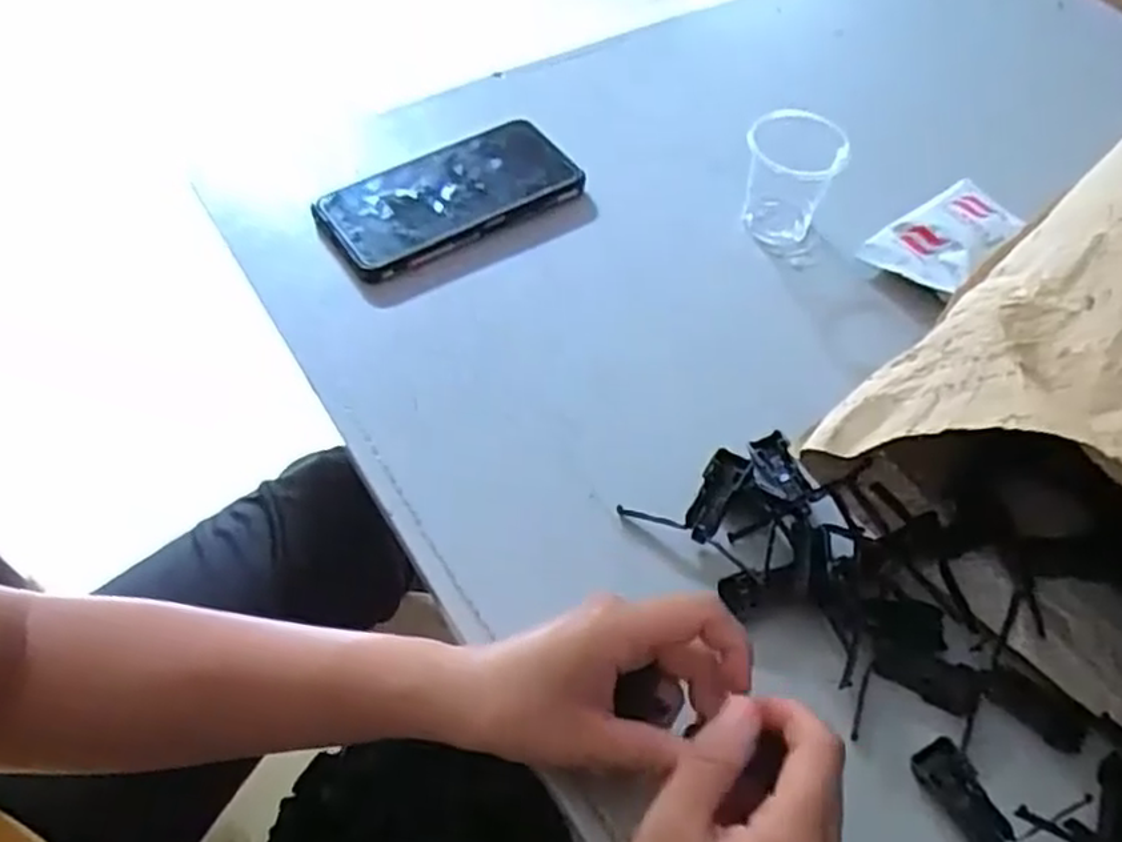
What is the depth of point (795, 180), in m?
0.538
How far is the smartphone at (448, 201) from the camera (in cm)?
56.9
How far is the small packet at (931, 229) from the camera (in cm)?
57.3
